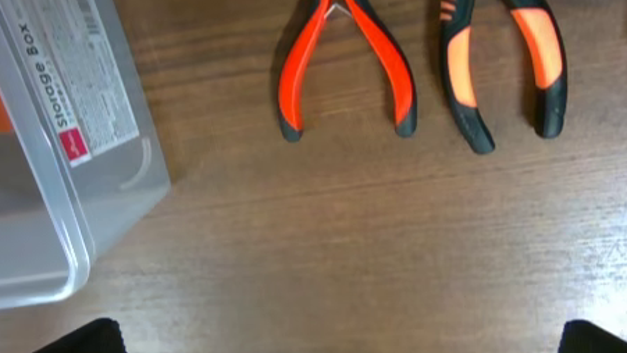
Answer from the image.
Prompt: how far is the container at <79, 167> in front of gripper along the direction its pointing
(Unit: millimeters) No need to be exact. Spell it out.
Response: One hundred three millimetres

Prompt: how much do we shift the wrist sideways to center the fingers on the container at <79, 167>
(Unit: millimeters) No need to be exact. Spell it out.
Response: Left: one hundred eleven millimetres

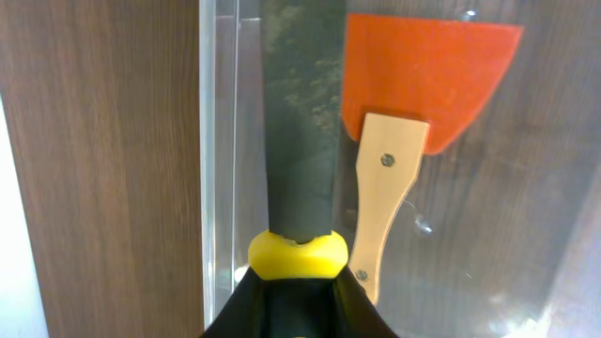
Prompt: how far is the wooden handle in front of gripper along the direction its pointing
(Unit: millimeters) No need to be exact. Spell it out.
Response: Ninety-six millimetres

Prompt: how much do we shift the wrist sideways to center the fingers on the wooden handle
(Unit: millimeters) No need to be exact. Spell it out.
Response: Right: fifty-three millimetres

